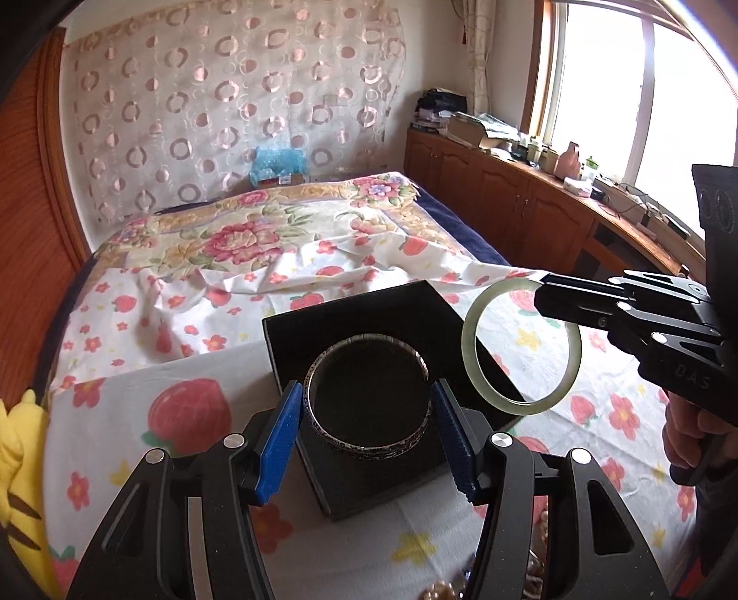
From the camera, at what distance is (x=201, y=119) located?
119.6cm

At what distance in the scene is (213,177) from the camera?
1.498 m

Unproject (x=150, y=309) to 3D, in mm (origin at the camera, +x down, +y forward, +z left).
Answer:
(-12, 571, 561)

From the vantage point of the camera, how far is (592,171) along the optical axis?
3.311 ft

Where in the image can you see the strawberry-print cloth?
[138,369]

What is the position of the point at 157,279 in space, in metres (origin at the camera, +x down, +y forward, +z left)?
(-0.102, 0.662, 0.623)

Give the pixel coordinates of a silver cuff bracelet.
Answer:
(367,395)

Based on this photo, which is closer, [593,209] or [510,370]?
[510,370]

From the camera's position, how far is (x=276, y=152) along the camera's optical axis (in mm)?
1580

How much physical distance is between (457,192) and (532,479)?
182.7 centimetres

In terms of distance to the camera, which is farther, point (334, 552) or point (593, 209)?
point (593, 209)

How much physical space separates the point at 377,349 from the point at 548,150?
69.43 inches

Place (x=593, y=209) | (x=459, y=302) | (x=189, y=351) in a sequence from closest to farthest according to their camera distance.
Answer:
1. (x=459, y=302)
2. (x=189, y=351)
3. (x=593, y=209)

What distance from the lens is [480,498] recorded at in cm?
6.1

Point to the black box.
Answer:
(369, 369)

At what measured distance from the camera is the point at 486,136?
1.268m

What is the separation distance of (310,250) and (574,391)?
760 millimetres

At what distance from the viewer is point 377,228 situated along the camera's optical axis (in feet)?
3.209

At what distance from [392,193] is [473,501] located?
1265mm

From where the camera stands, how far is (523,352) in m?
0.246
